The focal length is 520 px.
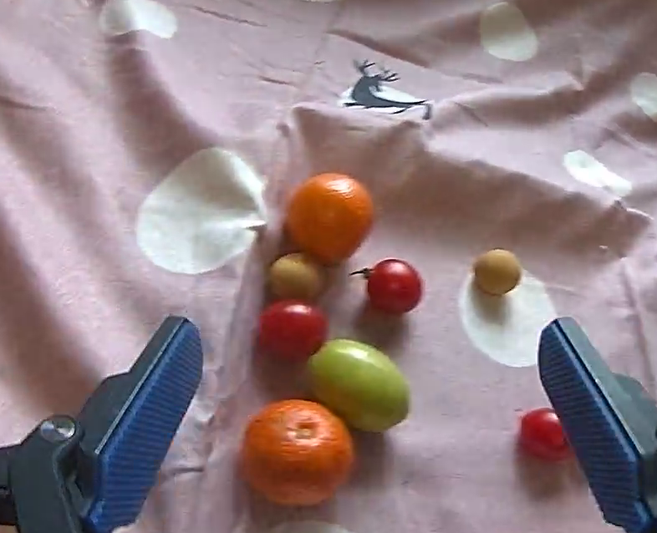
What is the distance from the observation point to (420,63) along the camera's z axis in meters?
0.408

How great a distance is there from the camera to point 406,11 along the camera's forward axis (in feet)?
1.414

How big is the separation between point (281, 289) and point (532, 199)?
181 mm

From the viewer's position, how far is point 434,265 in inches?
11.54

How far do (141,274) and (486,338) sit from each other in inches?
7.18

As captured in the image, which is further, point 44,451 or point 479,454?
point 479,454

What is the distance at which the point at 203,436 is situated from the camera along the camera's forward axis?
17.5 centimetres

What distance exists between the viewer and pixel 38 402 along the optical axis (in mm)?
182

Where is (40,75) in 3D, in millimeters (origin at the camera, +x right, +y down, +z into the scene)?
(-186, -112, 272)

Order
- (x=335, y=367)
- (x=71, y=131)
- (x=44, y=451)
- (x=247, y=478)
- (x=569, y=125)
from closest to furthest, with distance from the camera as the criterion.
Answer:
(x=44, y=451), (x=247, y=478), (x=335, y=367), (x=71, y=131), (x=569, y=125)

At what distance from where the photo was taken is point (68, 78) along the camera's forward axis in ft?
0.929

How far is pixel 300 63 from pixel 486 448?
292mm

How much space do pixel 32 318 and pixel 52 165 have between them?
94 mm

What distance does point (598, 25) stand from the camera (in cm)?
46.2

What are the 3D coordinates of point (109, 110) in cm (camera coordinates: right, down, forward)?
(-13.4, -8.9, 28.1)

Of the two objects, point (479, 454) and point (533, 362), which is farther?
point (533, 362)

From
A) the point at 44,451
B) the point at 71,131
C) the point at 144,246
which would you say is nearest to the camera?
the point at 44,451

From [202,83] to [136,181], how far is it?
0.320ft

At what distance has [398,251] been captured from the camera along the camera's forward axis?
11.44 inches

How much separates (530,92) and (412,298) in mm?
253

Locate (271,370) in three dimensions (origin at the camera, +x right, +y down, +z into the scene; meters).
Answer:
(-0.026, 0.047, 0.229)

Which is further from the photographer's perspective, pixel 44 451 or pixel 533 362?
pixel 533 362

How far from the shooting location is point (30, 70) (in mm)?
270
